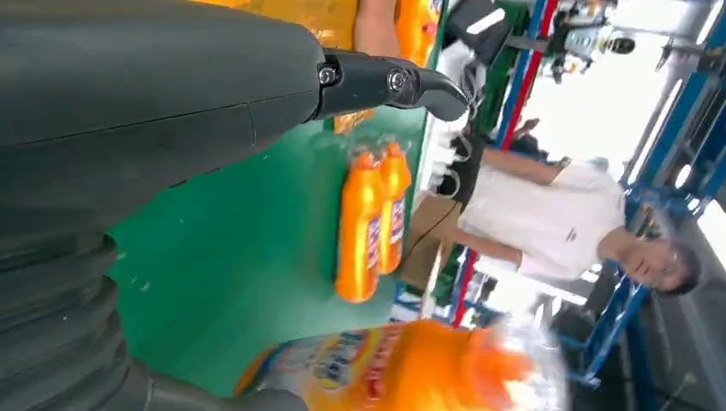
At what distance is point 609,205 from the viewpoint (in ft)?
4.509

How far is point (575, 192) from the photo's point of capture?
1.387m

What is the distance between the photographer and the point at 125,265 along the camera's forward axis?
11.22 inches

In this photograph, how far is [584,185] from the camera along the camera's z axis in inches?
54.45

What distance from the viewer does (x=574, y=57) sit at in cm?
322.5

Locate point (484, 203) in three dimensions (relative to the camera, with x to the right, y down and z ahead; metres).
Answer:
(0.465, -0.017, 1.486)

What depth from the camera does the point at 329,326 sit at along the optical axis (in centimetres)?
70.0

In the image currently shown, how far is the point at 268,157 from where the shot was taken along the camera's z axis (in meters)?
0.415

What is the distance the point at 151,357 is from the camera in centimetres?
32.8

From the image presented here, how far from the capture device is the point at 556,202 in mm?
1403
